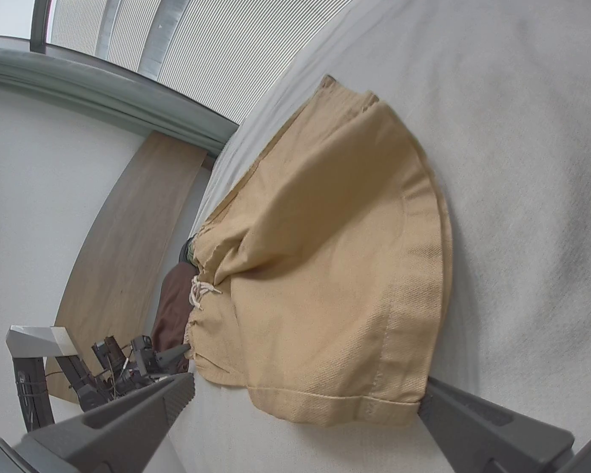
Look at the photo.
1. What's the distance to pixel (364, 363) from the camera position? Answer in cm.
I'd estimate 8.2 centimeters.
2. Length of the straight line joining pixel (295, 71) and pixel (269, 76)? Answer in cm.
~53.6 centimeters
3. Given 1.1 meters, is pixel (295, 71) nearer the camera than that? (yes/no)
Yes
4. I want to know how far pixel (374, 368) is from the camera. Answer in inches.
Close to 3.2 inches.
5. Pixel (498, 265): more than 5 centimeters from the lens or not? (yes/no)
Yes
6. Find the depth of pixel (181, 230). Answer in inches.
42.4 inches or so.
